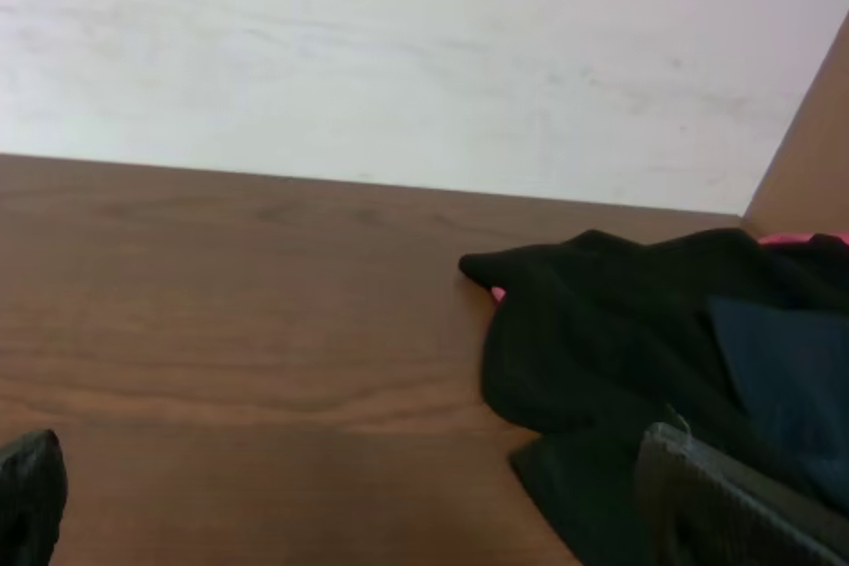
1. What is the fingertip distance to the black cloth at (603, 365)?
31.7 cm
2. Given the gripper's current pointing direction, how far ahead of the fingertips is the plain dark garment at (826, 371)?
20.8 cm
3. Measure the sideways offset of the plain dark garment at (826, 371) from the jaws.
right 27.7 cm
